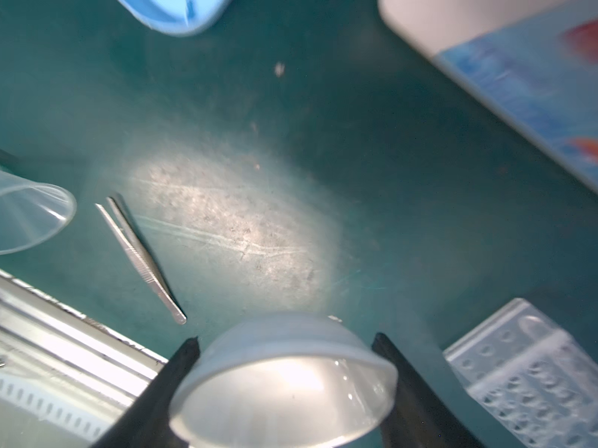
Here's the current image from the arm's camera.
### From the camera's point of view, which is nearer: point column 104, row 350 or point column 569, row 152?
Point column 569, row 152

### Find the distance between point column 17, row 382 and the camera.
0.251 m

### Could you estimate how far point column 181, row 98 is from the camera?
0.168 m

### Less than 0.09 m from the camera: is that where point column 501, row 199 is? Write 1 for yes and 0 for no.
0

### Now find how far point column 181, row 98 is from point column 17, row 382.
0.329 m

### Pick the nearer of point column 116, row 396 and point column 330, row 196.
Point column 330, row 196

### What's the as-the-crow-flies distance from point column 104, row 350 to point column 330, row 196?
0.261 m

